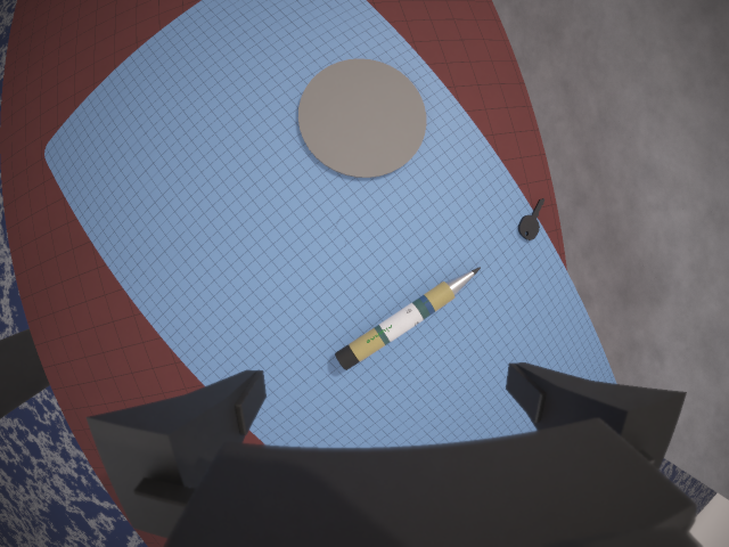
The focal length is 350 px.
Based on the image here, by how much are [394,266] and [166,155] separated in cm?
20.4

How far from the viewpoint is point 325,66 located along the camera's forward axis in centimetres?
24.2

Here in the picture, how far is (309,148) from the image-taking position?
245 millimetres

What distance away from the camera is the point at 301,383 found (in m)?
0.27

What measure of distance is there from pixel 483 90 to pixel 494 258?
0.490 ft

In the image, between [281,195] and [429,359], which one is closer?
[281,195]

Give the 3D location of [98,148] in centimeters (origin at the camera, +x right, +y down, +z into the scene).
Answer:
(-22.7, -10.6, 22.0)

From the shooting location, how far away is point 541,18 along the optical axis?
0.53m

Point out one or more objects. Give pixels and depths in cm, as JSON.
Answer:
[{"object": "key", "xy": [531, 222], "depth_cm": 27.9}, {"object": "coaster", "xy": [362, 117], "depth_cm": 24.8}, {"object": "marker", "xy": [402, 320], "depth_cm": 25.8}]

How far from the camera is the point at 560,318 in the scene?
30.0cm

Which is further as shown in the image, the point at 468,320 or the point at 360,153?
the point at 468,320

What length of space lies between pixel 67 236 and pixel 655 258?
828 millimetres

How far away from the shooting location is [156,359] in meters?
0.25

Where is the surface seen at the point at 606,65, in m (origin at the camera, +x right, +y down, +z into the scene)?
(0.439, -0.377, 0.437)

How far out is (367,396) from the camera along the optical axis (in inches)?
10.94

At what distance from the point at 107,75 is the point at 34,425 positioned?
6.144 feet

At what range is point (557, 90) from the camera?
1.940 feet

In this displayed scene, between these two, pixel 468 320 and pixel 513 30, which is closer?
pixel 468 320
